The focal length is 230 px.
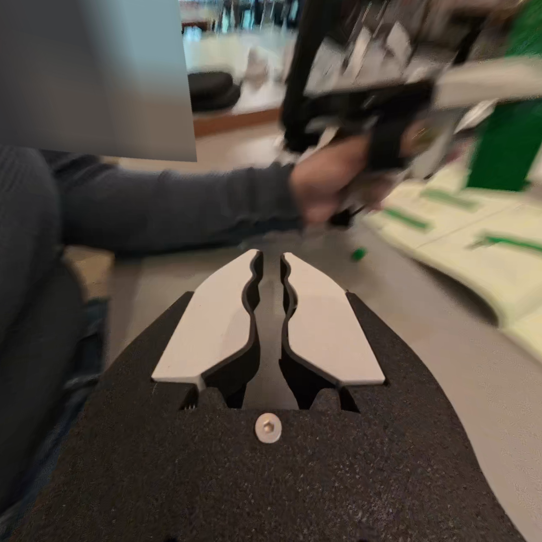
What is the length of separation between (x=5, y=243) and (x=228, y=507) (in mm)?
206

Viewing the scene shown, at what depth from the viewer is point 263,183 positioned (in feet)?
0.667

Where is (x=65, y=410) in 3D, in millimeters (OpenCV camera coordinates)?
(-167, 113, 185)

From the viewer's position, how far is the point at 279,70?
60.2cm

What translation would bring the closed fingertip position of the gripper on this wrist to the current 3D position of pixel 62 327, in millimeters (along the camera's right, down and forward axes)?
(-179, 58, 52)

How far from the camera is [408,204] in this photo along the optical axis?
0.284m

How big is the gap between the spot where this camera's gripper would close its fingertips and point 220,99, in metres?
0.453

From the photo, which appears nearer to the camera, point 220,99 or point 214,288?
point 214,288

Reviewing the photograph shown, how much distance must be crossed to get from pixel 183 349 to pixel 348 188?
19.1 centimetres

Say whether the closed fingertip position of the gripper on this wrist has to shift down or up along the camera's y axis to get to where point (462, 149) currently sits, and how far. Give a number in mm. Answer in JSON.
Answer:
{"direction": "up", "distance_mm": 77}

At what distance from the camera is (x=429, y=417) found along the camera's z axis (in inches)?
2.17

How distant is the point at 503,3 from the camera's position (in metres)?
1.145

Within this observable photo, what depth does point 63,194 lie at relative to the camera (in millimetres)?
217

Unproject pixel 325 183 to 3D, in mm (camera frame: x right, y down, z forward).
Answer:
(44, -72, 186)

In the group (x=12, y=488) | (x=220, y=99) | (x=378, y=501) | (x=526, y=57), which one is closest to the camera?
(x=378, y=501)

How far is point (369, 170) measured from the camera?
0.164m

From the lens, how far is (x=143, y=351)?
0.230 feet

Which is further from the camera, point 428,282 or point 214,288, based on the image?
point 428,282

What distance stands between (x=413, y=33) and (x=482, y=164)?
560.1cm

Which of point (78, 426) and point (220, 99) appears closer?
point (78, 426)

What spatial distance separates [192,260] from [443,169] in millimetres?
367

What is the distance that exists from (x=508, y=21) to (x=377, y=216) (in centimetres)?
193.4

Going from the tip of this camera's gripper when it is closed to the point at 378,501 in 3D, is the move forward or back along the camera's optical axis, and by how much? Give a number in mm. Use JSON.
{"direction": "back", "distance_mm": 103}

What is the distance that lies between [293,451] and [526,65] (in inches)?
7.97

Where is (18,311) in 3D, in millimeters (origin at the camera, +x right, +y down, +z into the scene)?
(-182, 29, 164)

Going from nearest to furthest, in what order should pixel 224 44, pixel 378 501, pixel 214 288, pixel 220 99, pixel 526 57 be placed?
1. pixel 378 501
2. pixel 214 288
3. pixel 526 57
4. pixel 220 99
5. pixel 224 44

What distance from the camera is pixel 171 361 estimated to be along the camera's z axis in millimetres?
67
